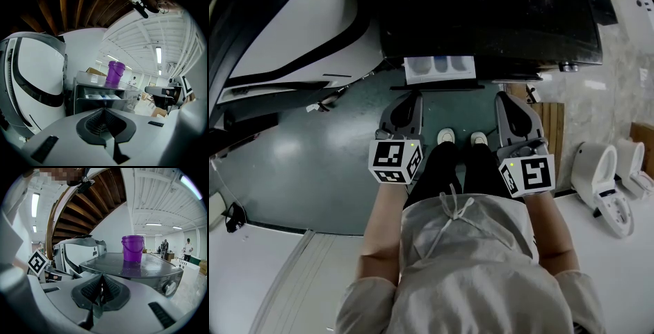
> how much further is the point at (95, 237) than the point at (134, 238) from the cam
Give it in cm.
153.1 cm
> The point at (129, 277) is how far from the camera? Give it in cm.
14.7 cm
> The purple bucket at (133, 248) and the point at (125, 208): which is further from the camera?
the point at (125, 208)
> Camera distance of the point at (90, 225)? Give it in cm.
164.7 cm
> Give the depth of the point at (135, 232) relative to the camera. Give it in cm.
447.5 cm
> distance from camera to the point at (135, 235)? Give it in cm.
26.6 cm
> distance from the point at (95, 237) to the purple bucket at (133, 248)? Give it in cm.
167.1 cm
